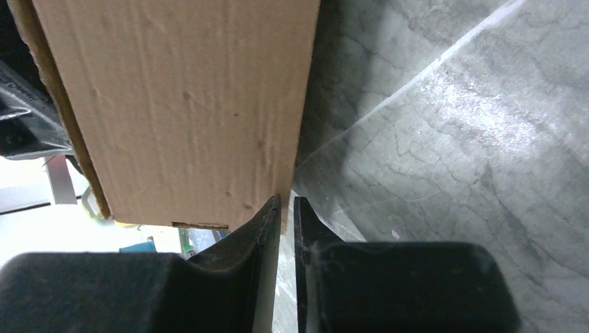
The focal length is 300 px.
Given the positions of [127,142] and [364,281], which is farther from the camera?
[127,142]

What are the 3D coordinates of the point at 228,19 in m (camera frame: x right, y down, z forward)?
(-0.024, -0.049, 0.101)

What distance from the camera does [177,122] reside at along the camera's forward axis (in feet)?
0.413

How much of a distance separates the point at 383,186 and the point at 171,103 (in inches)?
3.61

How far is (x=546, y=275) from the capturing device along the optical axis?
0.250ft

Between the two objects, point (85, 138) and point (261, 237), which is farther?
point (85, 138)

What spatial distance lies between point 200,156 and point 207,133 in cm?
1.3

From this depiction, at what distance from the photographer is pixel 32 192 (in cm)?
269.2

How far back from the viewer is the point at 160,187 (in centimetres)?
14.9

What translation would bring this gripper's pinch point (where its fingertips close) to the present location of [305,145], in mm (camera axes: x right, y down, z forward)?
(9, -30, 23)

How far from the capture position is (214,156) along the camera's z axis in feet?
0.445

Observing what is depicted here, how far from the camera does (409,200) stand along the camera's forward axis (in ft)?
0.367

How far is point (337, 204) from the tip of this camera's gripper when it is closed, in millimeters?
26

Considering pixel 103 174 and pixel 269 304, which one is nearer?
pixel 269 304

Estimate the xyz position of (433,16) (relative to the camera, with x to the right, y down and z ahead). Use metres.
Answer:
(0.040, -0.044, 0.089)

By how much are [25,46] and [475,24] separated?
0.234 metres

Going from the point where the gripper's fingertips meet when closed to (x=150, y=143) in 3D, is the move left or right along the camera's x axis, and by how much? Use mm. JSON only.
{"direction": "left", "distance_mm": 61}

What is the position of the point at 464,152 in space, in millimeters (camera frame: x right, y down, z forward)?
(49, -4, 89)

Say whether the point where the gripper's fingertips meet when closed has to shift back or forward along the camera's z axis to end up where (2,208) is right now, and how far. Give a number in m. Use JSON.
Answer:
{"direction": "forward", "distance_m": 2.456}

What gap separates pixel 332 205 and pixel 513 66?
0.104 meters

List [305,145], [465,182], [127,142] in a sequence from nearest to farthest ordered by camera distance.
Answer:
[465,182] → [127,142] → [305,145]

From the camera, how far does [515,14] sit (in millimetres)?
71

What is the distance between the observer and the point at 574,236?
0.228ft

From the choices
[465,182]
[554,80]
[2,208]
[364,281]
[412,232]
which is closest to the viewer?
[364,281]

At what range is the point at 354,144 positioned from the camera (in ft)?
0.437
